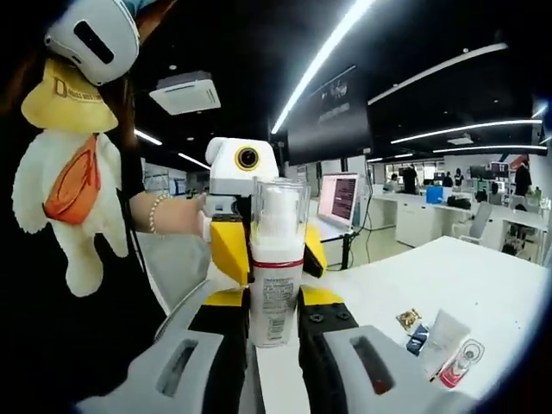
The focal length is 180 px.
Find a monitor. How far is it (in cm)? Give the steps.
Location: (338, 193)
Edges: (333, 222), (341, 173)
Apparent size = √((341 − 333)² + (222 − 173)²) = 50 px
True size ≈ 22.9 cm
Depth = focal length × true size / apparent size = 180 × 22.9 / 50 = 82.4 cm
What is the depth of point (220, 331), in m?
0.060
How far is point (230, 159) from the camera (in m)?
0.186
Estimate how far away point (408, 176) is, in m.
3.573
